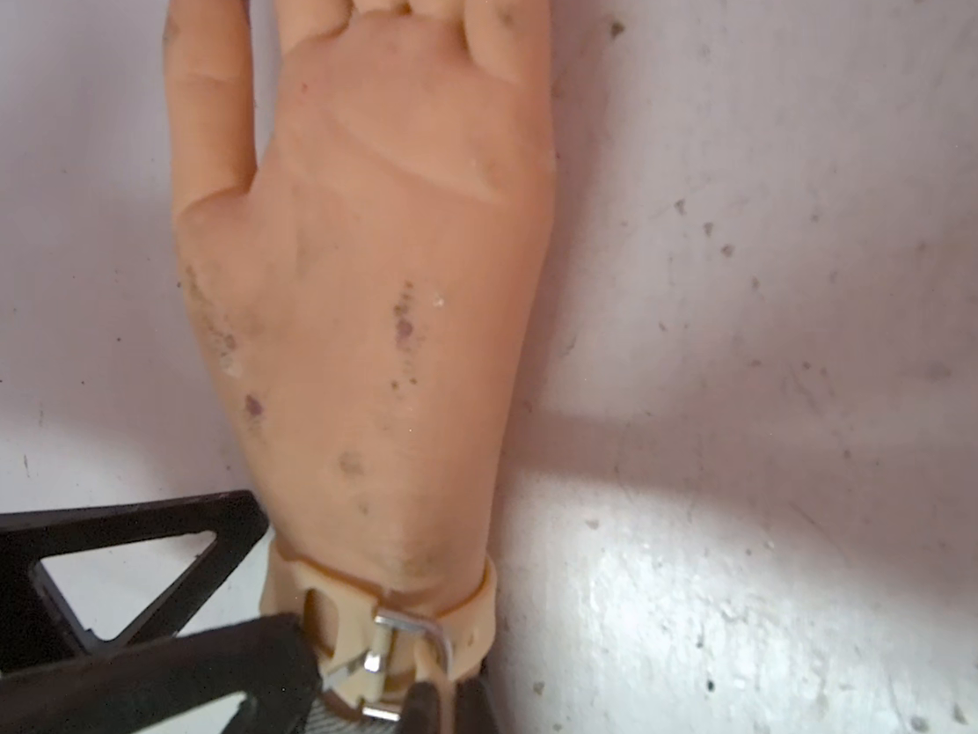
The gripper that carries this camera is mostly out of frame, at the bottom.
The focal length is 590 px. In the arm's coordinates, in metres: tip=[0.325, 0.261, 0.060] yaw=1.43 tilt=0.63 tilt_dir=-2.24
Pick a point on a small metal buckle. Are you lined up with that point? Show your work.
Small metal buckle: pixel (383, 640)
Going straight down, the gripper lands at: (582, 583)
Offset right in the picture ≈ -0.028 m
Offset up in the picture ≈ -0.004 m
Picture right, in the arm's axes = (cos(yaw), sin(yaw)) = (cos(1.43), sin(1.43)) = (0.140, 0.990)
Picture up, in the arm's axes = (-sin(yaw), cos(yaw)) = (-0.990, 0.140)
Move = offset right * picture right + offset up * picture up = -0.028 * (0.140, 0.990) + (-0.004) * (-0.990, 0.140) = (0.000, -0.028) m
Target = tip + move = (0.325, 0.261) + (0.000, -0.028) = (0.325, 0.233) m
Distance to move = sqrt(0.000^2 + (-0.028)^2) = 0.028 m
Lined up (within 0.02 m)? 0.028 >= 0.02, so no
